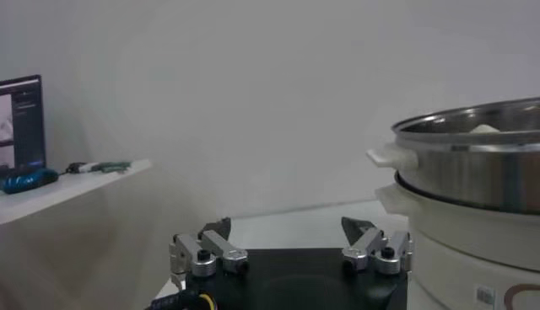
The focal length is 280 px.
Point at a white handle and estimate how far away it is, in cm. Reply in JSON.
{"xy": [392, 156], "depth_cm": 33.3}
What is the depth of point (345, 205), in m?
0.72
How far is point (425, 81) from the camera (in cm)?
65.9
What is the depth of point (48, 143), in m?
0.77
